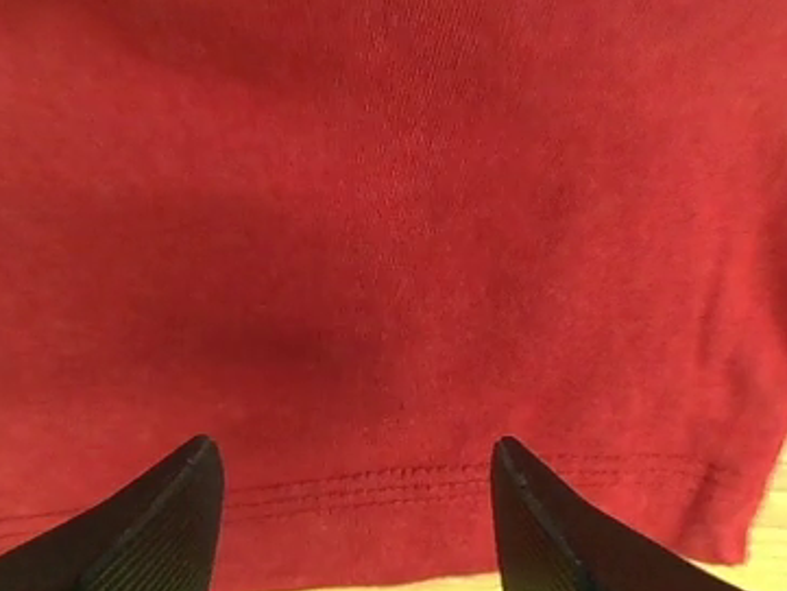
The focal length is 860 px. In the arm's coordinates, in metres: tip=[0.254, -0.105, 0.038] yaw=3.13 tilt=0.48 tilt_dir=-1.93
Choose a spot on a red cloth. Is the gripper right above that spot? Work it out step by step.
Red cloth: pixel (354, 149)
Where the gripper would land: (332, 386)
Error right in the image ≈ 0.005 m
Error up in the image ≈ 0.048 m
Image right, in the arm's axes = (cos(yaw), sin(yaw)) = (cos(3.13), sin(3.13)) = (-1.000, 0.012)
Image up, in the arm's axes = (-sin(yaw), cos(yaw)) = (-0.012, -1.000)
Move = error right × image right + error up × image up = 0.005 × (-1.000, 0.012) + 0.048 × (-0.012, -1.000) = (-0.006, -0.048) m
Target = tip + move = (0.254, -0.105) + (-0.006, -0.048) = (0.248, -0.153) m
Distance to move = √((-0.006)² + (-0.048)²) = 0.048 m
Lined up (within 0.02 m)? 0.048 ≥ 0.02, so no
